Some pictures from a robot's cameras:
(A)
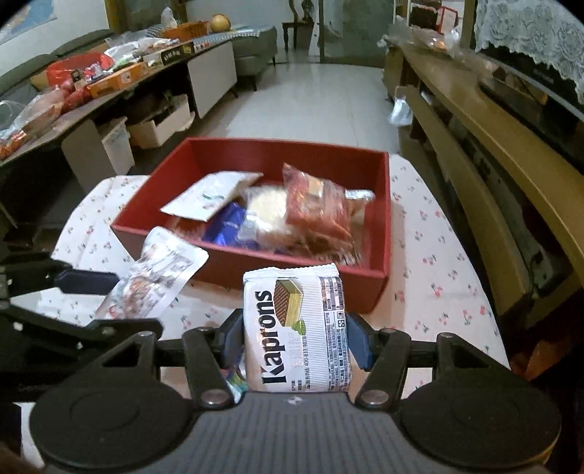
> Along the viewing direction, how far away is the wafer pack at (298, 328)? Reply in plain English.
That's 13.0 cm.
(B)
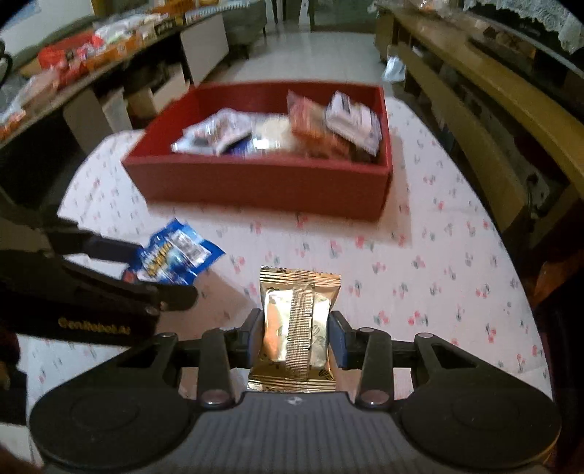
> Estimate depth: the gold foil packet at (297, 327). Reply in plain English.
Looks like 13.2 cm.
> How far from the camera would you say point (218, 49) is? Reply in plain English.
Its depth is about 112.8 cm.
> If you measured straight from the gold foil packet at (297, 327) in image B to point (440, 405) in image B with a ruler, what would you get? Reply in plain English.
Just about 9.0 cm.
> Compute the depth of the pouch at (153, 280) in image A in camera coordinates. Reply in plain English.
The depth is 17.1 cm.
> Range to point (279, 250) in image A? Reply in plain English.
About 25.9 cm.
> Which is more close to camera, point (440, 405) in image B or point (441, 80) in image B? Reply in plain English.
That's point (440, 405) in image B.
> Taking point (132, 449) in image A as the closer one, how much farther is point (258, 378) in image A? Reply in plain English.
Depth difference is 8.6 cm.
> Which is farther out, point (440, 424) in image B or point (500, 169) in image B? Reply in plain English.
Point (500, 169) in image B is further away.
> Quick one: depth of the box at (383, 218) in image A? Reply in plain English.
It's roughly 25.1 cm from the lens.
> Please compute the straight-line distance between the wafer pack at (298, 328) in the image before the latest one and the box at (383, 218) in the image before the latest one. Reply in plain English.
roughly 16.3 cm
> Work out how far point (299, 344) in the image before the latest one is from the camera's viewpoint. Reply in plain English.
12.7 cm.
